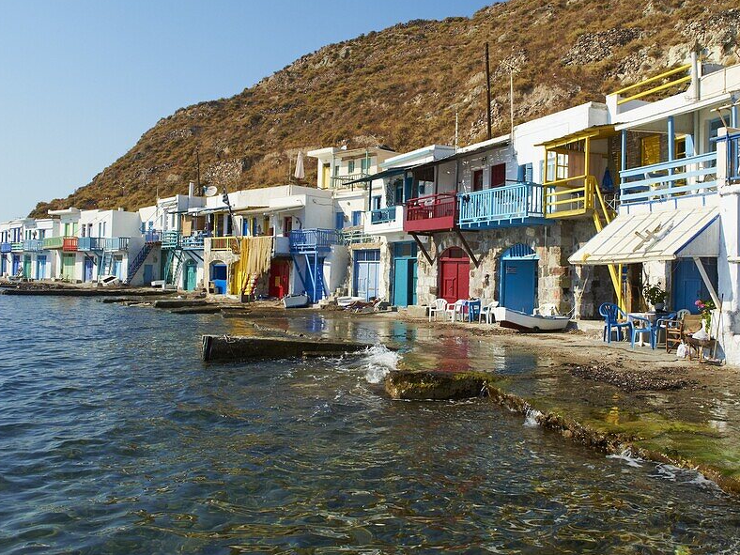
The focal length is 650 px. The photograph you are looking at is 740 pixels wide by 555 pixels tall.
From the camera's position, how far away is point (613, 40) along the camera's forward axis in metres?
49.5

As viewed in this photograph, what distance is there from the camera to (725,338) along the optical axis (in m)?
12.5

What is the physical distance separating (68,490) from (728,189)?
39.6ft

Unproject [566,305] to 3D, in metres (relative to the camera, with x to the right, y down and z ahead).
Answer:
(6.88, 0.99, 22.25)

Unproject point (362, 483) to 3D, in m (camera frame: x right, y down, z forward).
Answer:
(-0.07, 2.20, 7.06)

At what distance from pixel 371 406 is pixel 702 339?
696 centimetres

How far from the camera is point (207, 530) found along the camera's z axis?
6045mm

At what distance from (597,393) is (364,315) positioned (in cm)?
2102

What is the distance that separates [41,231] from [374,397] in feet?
247

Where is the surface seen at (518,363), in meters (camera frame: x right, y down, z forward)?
(3.14, 1.82, 13.53)

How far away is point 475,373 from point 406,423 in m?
2.53

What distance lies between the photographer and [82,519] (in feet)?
21.1

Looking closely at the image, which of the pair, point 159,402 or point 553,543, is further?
point 159,402

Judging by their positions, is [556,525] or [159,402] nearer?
[556,525]

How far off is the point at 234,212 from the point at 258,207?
285cm

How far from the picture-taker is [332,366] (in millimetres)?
15116

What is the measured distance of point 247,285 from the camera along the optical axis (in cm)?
4256

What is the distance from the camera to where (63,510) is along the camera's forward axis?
6715 millimetres

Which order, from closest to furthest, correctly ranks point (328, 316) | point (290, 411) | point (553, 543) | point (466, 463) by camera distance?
point (553, 543)
point (466, 463)
point (290, 411)
point (328, 316)

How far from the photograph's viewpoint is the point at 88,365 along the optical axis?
16932 mm

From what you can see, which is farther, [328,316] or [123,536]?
[328,316]

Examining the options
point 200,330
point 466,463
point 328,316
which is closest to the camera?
point 466,463

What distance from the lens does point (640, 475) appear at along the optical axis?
6700 millimetres
